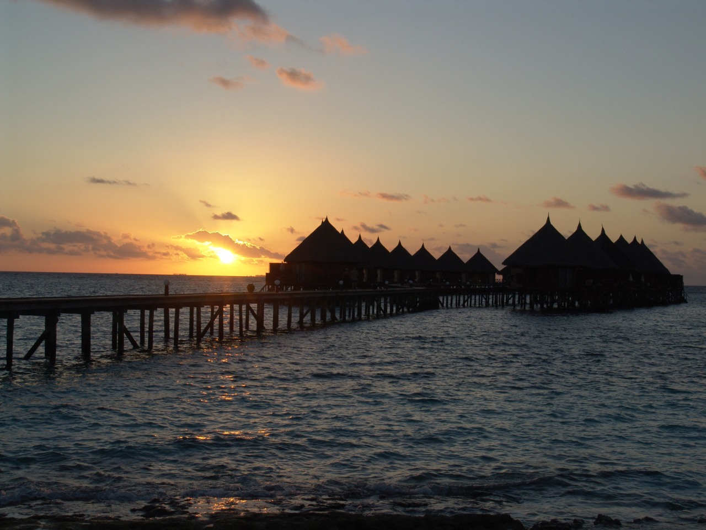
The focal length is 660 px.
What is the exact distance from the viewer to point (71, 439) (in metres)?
12.2

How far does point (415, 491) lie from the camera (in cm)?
966

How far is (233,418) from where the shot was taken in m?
14.0

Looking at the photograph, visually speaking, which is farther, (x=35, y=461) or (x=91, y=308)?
(x=91, y=308)

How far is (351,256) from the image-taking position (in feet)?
180

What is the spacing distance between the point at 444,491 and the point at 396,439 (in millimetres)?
2898

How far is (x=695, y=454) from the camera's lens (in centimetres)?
1214

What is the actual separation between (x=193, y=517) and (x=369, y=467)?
11.3ft

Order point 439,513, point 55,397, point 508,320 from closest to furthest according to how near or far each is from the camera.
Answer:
point 439,513, point 55,397, point 508,320

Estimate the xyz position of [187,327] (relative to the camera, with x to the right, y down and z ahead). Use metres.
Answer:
(-10.84, 4.06, 43.31)

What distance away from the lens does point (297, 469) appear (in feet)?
34.9

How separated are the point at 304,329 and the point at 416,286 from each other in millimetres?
36230

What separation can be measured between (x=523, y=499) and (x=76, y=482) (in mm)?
6497

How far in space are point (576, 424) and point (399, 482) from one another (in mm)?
5883

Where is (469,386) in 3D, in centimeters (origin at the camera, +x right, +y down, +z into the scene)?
(333, 348, 1897)

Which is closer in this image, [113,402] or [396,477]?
[396,477]

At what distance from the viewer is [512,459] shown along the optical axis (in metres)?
11.5

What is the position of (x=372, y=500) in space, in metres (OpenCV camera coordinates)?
(0.26, 3.26, 9.19)

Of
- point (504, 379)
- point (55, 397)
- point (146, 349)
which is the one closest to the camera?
point (55, 397)

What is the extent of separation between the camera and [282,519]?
7.90 m

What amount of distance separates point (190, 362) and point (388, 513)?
15.1 m

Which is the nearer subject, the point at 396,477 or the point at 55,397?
the point at 396,477

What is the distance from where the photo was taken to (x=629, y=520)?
8.76 m
